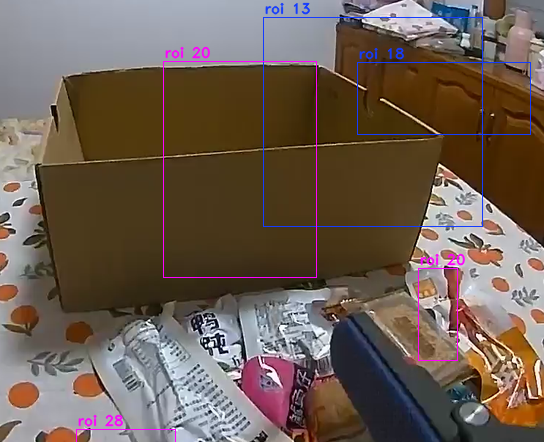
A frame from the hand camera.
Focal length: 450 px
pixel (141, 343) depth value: 0.27 m
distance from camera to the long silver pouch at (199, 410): 0.23 m
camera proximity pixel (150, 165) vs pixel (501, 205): pixel (150, 165)
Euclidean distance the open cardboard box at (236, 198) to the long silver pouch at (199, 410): 0.14 m
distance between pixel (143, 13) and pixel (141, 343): 2.04 m
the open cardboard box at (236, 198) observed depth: 0.30 m
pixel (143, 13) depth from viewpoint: 1.93 m
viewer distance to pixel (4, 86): 1.81 m
